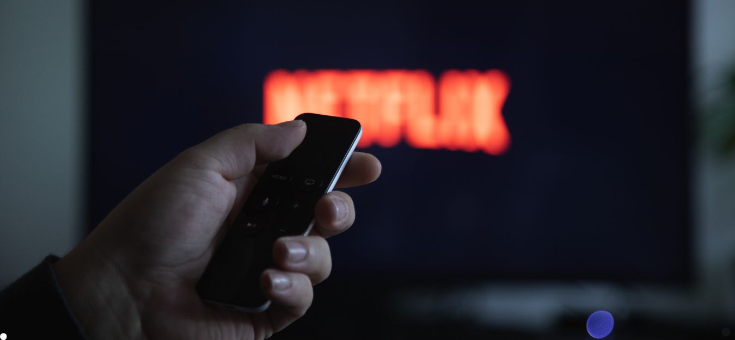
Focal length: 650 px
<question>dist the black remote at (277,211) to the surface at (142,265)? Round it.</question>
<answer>about 7cm</answer>
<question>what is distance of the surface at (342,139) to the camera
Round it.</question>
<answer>about 34cm</answer>
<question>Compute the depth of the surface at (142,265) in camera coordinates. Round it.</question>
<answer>about 31cm</answer>
